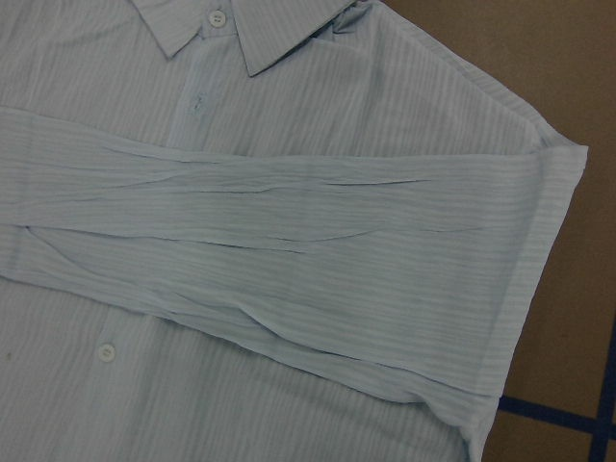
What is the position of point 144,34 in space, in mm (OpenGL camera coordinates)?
(-126, 150, -342)

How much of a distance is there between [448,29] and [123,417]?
35.7 centimetres

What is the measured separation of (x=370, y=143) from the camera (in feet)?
1.043

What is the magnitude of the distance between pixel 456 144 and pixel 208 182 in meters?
0.178

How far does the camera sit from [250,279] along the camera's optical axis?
31.0 cm

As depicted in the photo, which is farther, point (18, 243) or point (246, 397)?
point (18, 243)

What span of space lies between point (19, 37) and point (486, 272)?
1.291 feet

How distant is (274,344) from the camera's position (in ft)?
0.990

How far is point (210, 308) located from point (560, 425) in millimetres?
242

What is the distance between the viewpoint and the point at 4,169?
1.096 ft

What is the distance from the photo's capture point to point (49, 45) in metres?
0.345

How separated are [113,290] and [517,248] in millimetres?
277

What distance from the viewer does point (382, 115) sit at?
320 millimetres

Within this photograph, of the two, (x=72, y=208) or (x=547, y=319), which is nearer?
(x=547, y=319)

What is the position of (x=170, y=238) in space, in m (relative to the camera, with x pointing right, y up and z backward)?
(-0.099, -0.006, -0.318)

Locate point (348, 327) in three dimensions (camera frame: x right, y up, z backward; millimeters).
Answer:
(27, -66, -300)

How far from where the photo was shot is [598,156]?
0.306 meters

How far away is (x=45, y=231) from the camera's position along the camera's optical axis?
32.4 cm

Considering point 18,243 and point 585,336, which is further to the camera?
point 18,243

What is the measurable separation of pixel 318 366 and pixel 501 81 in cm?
23.8

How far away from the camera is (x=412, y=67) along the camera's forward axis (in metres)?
0.322
